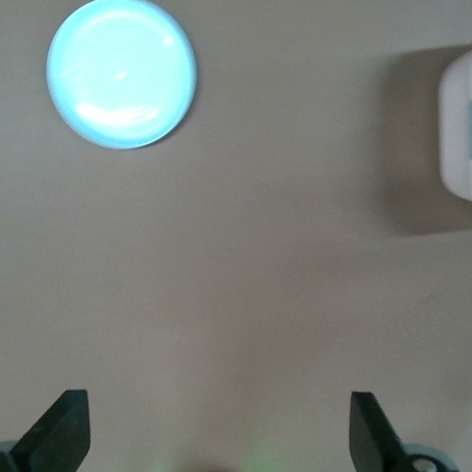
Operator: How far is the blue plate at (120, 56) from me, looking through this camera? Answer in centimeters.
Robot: 57.5
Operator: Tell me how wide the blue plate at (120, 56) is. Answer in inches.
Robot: 7.5
